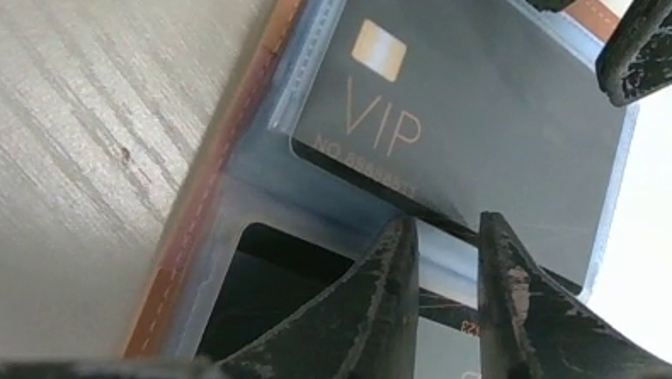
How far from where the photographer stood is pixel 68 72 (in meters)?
0.126

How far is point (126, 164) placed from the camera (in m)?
0.131

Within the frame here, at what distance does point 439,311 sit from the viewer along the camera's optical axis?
0.507 feet

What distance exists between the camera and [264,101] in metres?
0.137

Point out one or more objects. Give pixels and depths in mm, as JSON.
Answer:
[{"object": "dark grey VIP card", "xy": [472, 96], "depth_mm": 156}]

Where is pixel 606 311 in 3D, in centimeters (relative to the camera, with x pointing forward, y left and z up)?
(19.9, -7.6, -3.5)

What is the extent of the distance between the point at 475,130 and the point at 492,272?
0.179 feet

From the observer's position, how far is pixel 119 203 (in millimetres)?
131

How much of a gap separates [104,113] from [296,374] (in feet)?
0.233

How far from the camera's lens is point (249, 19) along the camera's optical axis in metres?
0.141

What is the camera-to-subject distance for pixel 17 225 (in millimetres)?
124

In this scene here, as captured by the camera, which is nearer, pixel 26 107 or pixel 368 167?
pixel 26 107

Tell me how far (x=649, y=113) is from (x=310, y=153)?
0.391 ft

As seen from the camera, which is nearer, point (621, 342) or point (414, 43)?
point (621, 342)

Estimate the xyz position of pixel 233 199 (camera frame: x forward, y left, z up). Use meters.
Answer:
(0.134, 0.017, -0.002)

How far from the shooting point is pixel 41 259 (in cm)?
12.6

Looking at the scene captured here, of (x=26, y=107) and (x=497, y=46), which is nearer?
(x=26, y=107)

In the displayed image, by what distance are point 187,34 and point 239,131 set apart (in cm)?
1.9
